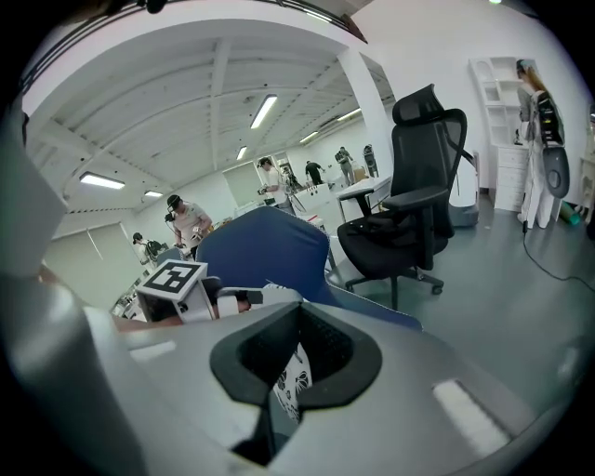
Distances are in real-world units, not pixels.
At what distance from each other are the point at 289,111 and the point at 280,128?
0.942 m

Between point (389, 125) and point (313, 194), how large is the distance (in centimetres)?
262.1

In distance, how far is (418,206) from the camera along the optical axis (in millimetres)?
302

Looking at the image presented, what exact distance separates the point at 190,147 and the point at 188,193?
6.906 feet

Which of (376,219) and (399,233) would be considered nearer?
(399,233)

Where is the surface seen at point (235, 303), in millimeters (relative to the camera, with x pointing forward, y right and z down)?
(125, -64, 68)

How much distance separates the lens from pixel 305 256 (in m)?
0.456

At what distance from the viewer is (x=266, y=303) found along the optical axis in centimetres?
13.6

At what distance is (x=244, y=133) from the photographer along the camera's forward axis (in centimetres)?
307.0

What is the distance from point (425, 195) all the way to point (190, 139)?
3.718 metres

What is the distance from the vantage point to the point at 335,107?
3120mm

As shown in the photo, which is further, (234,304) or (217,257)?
(217,257)

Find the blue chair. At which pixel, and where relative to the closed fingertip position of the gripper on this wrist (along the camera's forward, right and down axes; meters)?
(265, 246), offset (0.293, -0.094, -0.020)

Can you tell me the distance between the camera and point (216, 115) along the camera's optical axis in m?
1.748

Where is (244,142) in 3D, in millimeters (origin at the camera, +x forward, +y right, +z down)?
(3588, -1676, -2766)

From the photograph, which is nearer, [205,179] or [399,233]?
[399,233]

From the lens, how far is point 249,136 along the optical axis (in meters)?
3.360

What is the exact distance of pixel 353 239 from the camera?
2.392 ft
